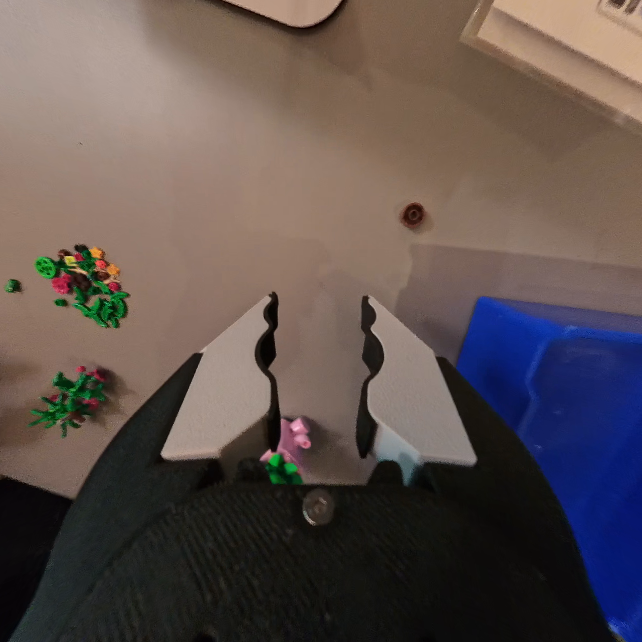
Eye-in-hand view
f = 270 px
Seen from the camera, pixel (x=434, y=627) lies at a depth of 38 mm.
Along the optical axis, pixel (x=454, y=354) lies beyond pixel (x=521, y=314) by 77 mm.
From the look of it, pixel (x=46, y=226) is 227 mm from the camera.
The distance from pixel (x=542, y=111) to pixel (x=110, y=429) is 464 mm.
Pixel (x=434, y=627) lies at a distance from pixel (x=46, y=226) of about 334 mm.
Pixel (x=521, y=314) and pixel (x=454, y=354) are 83 mm apart.
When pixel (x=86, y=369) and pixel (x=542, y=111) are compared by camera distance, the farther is pixel (x=86, y=369).
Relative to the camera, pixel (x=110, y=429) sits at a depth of 297 mm.
